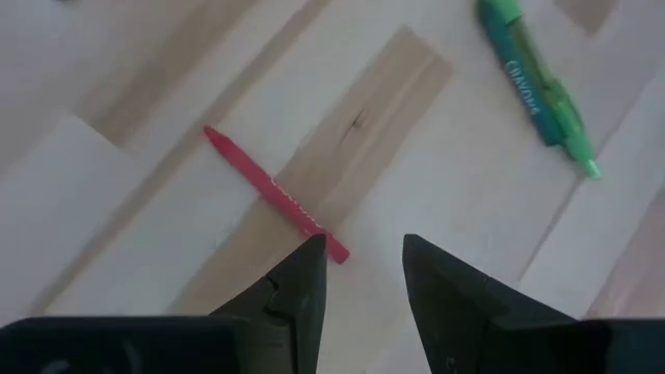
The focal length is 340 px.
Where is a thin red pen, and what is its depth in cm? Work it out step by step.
Position in the image: (274, 194)
Endpoints: (203, 127), (345, 261)
Size in the image = sqrt((345 - 203)^2 + (261 - 127)^2) = 195 px
Actual size: about 9.0 cm
Depth = focal length * actual size / size in the image = 340 * 9.0 / 195 = 15.7 cm
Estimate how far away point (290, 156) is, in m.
0.161
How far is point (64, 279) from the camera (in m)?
0.141
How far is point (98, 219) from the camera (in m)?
0.144
